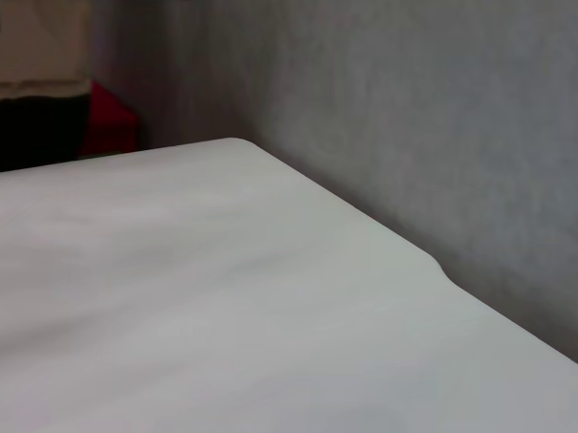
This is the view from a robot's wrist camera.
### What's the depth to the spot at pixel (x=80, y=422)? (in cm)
40.9 cm from the camera.

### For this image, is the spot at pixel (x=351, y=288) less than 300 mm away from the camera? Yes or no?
No

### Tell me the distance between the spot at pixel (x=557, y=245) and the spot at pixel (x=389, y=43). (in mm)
Straight line: 302 mm.

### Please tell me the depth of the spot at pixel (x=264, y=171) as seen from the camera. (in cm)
That's 82.1 cm.

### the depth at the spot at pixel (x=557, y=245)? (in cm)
That's 58.2 cm.

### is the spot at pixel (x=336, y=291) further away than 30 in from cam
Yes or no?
No

